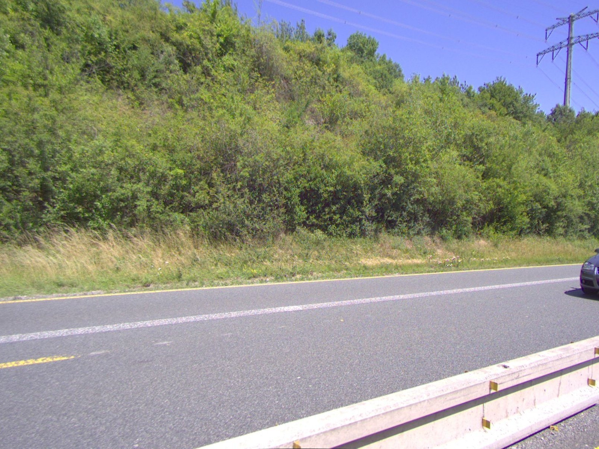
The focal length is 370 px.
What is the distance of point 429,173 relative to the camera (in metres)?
17.1

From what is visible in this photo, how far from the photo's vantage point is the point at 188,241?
12.3m

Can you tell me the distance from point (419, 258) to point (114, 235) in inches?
412

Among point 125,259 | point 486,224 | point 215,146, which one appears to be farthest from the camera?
point 486,224

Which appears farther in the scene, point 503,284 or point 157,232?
point 157,232

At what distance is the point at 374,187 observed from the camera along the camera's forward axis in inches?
633

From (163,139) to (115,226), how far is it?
3555mm

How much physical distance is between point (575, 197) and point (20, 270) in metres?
30.6

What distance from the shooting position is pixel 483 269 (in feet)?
42.1

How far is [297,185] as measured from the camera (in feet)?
48.3

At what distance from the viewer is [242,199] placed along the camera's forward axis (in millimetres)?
13022

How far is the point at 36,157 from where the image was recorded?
10901 millimetres

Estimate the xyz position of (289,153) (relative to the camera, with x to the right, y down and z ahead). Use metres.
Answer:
(-0.40, -2.73, 14.73)

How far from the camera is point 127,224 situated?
1189 cm

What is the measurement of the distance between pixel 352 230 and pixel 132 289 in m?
9.65

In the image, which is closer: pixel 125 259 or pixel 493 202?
pixel 125 259

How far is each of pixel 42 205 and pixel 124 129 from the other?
10.6 feet

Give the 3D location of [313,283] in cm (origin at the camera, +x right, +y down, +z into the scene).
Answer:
(37, 142, 927)

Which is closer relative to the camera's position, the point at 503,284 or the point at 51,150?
the point at 503,284

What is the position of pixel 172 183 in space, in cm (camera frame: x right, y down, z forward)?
(-426, -134, 1251)

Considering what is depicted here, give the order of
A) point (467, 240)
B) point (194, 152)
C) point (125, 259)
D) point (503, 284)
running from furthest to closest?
point (467, 240), point (194, 152), point (125, 259), point (503, 284)

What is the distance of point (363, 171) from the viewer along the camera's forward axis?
15710mm

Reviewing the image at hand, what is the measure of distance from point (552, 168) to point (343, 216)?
20897mm
